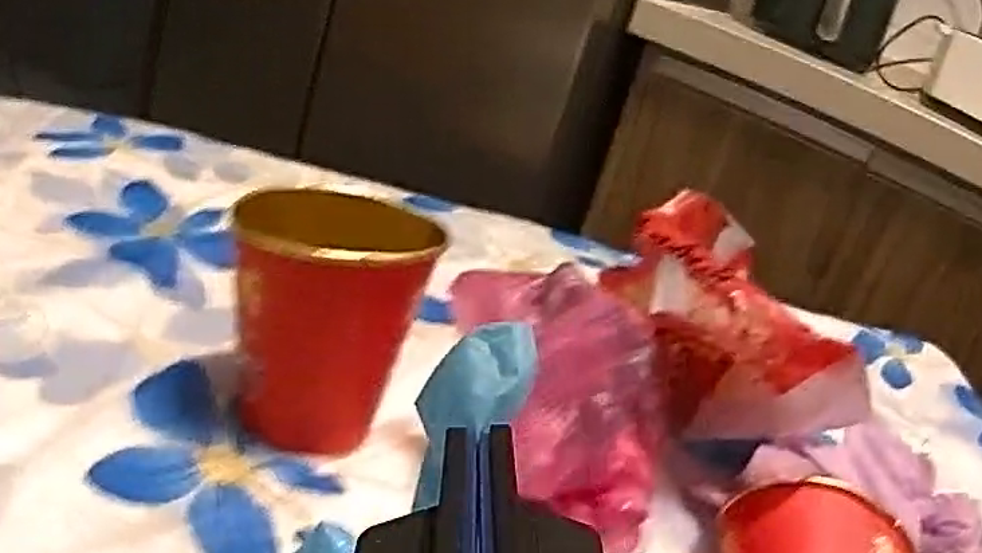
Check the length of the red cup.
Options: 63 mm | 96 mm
96 mm
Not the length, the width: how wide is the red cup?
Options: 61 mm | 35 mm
61 mm
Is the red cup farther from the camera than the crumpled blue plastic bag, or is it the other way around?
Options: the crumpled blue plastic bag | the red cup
the red cup
